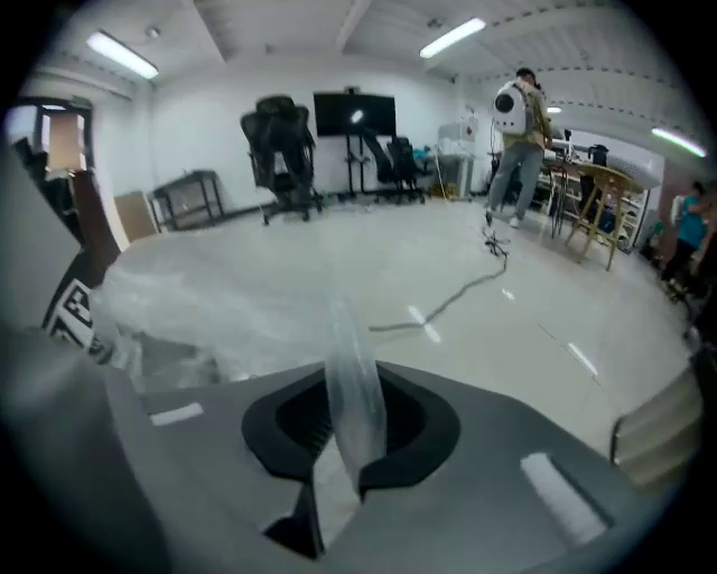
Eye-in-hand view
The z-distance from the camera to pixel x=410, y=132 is 99.9 in.
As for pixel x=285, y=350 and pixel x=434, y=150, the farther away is pixel x=434, y=150.
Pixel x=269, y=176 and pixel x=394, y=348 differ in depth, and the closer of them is pixel x=394, y=348.
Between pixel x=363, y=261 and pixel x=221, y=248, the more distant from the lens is pixel x=221, y=248.
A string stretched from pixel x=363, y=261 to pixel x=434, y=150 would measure 119.7 in.
